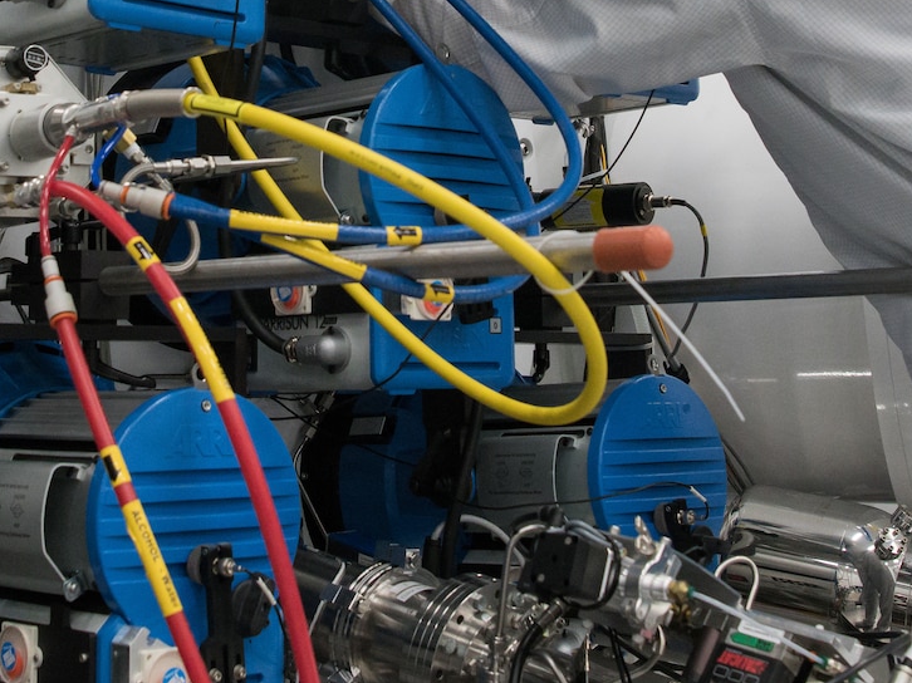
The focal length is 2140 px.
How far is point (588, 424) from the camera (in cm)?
231.1
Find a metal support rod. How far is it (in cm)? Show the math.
Pixel: (417, 261)
Endpoints: (101, 281), (668, 241)
Size in the image = sqrt((668 - 101)^2 + (281 - 241)^2) = 568 px
True size: about 41.1 cm
Distance from the camera = focal length * true size / size in the image = 2140 * 41.1 / 568 = 154.8 cm
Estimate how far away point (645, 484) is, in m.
2.282
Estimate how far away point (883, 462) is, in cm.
260.4
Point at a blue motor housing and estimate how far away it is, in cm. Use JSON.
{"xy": [83, 563], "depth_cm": 173.3}
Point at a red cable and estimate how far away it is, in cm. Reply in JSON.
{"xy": [276, 558], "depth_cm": 161.9}
